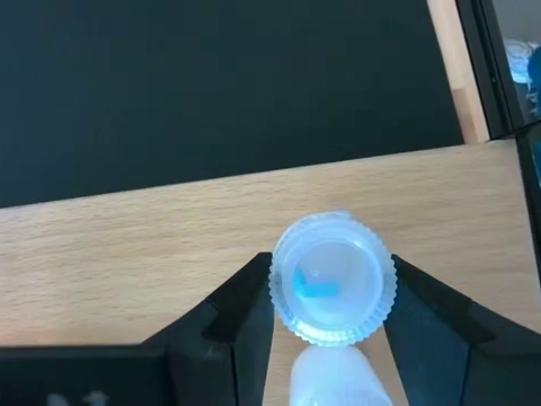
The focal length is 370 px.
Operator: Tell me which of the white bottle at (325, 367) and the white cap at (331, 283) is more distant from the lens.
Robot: The white bottle.
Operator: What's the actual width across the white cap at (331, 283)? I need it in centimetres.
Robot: 3.1 cm.
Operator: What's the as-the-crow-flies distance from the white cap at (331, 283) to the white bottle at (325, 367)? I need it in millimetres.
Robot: 60 mm.
